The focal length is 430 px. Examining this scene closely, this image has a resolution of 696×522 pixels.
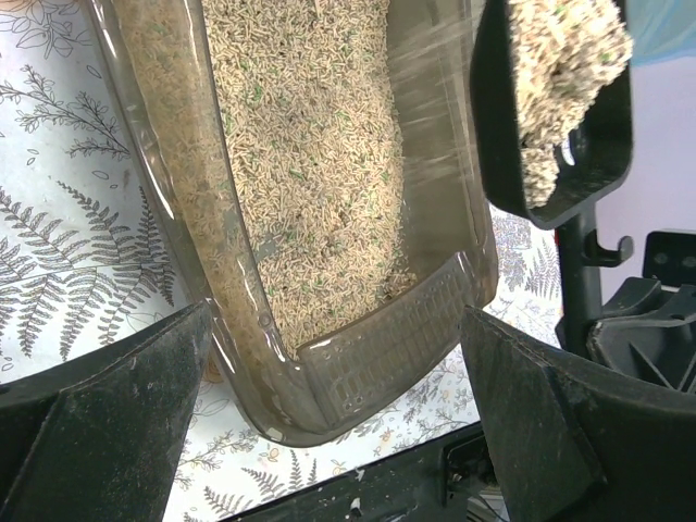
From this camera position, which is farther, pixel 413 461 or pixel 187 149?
pixel 413 461

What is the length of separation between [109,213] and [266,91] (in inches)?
5.43

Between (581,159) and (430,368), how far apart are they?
183 millimetres

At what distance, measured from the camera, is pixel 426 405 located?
1.483 feet

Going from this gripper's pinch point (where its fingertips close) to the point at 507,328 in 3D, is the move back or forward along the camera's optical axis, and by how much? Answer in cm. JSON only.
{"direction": "back", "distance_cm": 3.2}

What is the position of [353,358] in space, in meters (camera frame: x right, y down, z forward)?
(0.010, 0.062, 0.284)

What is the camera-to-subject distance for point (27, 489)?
66mm

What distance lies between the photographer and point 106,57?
19.2 centimetres

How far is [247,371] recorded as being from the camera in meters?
0.23

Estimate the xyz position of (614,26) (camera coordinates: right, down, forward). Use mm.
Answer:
(125, -108, 191)

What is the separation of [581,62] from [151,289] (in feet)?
0.86

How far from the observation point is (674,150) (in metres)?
0.62

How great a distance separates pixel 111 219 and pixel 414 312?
0.704ft

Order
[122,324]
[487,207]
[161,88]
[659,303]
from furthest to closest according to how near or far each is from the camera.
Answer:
[487,207]
[659,303]
[122,324]
[161,88]

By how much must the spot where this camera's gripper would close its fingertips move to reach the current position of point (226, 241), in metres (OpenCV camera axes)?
(-0.055, -0.029, 0.063)

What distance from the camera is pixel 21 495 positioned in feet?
0.21

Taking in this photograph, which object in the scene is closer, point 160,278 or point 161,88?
point 161,88

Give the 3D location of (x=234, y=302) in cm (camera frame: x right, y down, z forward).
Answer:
(-5.5, 2.0, 22.2)

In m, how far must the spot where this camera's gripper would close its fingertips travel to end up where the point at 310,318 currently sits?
0.20

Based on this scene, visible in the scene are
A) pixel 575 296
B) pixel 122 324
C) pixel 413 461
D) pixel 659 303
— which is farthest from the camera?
pixel 413 461

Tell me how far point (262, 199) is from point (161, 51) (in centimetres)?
13.3

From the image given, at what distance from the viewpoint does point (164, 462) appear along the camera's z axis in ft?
0.37

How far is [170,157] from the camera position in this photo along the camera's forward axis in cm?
20.3

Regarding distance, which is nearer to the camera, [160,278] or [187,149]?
[187,149]

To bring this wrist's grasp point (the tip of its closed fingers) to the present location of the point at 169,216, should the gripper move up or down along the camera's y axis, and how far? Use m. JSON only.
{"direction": "up", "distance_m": 0.042}

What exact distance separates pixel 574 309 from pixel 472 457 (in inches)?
13.64

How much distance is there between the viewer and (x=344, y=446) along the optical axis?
0.38 meters
